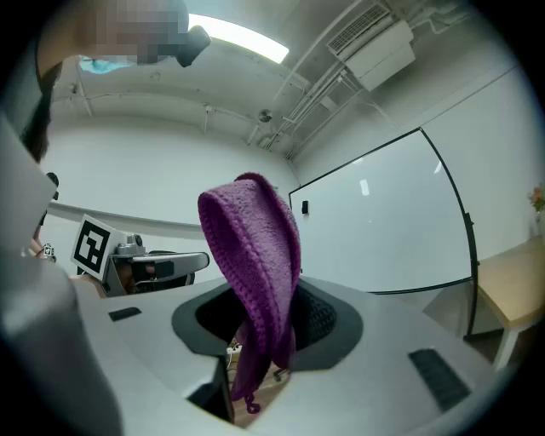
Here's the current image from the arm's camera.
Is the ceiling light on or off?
On
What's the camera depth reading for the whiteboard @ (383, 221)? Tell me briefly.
Close to 61 centimeters.
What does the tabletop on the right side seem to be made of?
Light-coloured wood
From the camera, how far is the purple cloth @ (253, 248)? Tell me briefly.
Looks like 6 centimeters.
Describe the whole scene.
A gripper holds a purple cloth that hangs down in the middle of the view. Behind it is a white-walled room with a large whiteboard, a wooden-topped table on the right, and exposed pipes and a bright light on the ceiling. A black-and-white square marker pattern is visible on the left, near some equipment.
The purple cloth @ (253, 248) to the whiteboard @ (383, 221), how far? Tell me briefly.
Just about 87 centimeters.
